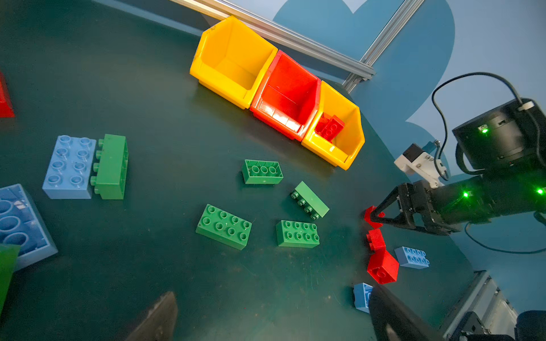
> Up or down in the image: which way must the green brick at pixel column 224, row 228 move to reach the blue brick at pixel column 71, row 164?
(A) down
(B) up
(B) up
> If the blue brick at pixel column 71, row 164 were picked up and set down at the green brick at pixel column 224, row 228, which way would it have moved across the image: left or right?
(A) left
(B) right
(B) right
